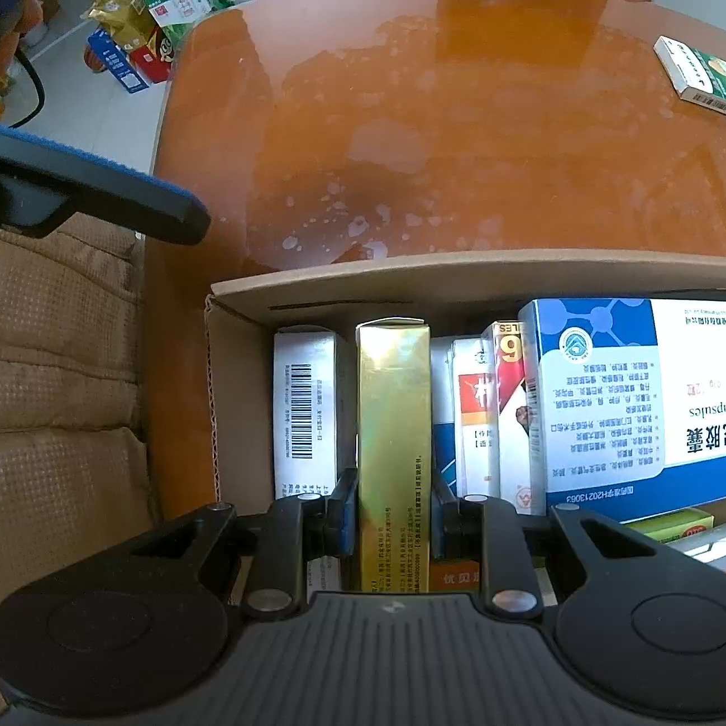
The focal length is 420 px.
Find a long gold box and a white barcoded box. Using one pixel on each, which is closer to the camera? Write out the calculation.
Long gold box: pixel (393, 424), depth ≈ 12.3 cm
White barcoded box: pixel (303, 408), depth ≈ 15.6 cm
Depths: 12.3 < 15.6
Closer to the camera: long gold box
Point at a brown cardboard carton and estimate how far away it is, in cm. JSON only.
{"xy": [497, 274], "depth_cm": 12.5}
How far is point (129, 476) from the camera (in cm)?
20.7
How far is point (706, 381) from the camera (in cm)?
12.3
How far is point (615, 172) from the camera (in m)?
0.227
